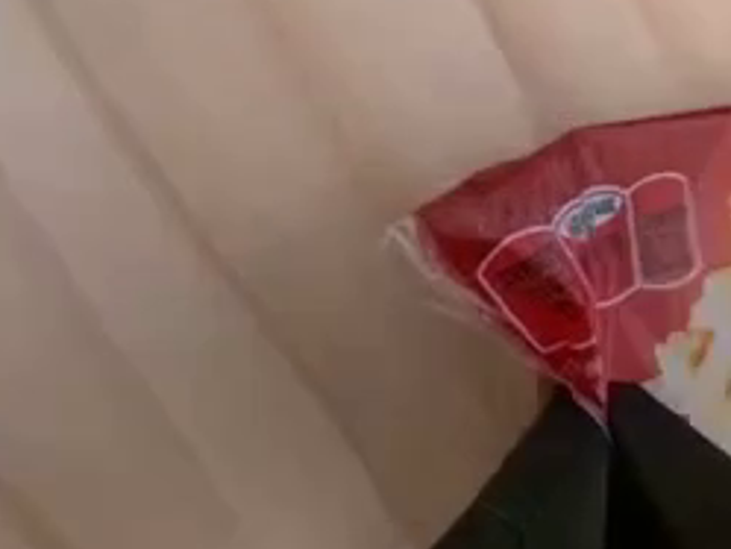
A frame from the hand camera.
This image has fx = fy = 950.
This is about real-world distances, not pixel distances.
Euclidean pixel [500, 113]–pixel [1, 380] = 3.2 inches
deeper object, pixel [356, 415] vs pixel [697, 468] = pixel [356, 415]
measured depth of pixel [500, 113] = 5.9 inches
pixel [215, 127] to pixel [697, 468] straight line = 3.3 inches
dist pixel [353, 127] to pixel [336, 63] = 0.4 inches
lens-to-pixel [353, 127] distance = 5.6 inches
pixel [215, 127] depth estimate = 5.4 inches
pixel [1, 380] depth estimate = 5.1 inches
